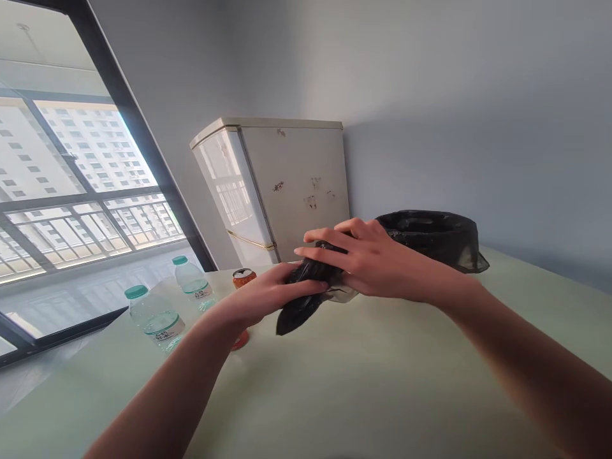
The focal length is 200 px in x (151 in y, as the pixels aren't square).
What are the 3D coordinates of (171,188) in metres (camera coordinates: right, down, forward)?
(-0.940, -0.380, 1.367)

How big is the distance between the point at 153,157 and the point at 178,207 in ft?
1.462

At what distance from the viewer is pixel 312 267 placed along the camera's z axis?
0.239 metres

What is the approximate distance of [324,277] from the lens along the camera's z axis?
0.240m

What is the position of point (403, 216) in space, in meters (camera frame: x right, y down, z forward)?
(0.256, -0.044, 0.527)

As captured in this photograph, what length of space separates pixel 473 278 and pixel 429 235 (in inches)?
6.83

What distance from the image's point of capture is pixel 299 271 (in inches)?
9.57

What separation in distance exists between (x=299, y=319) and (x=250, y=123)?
2.426ft

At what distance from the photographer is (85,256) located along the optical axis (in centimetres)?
273.4

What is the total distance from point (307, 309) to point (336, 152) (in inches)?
35.36

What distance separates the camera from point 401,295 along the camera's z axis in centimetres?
21.5

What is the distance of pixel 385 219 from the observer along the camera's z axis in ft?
1.710

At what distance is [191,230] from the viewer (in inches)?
60.89

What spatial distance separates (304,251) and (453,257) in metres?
0.305

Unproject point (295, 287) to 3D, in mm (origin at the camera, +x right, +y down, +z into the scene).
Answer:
(-12, 82, 209)

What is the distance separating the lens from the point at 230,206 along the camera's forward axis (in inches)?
48.35

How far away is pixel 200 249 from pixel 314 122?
1.479 m

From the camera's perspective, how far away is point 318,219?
94.5 cm
